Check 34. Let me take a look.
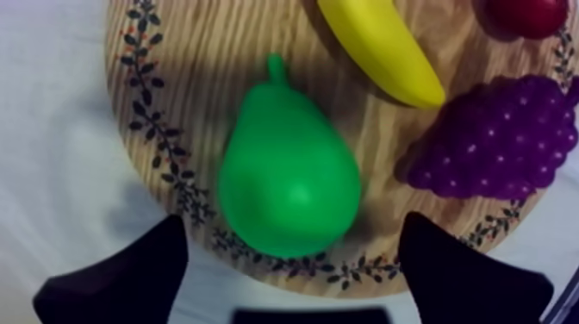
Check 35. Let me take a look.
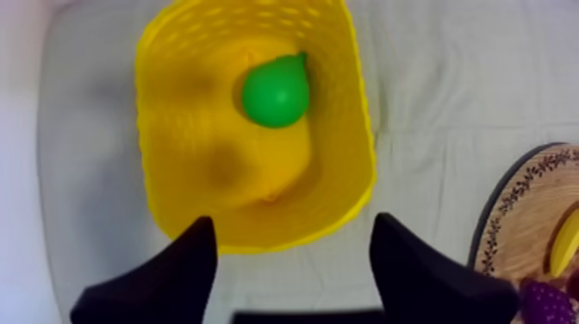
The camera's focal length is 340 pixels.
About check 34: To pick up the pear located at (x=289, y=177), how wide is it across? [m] 0.066 m.
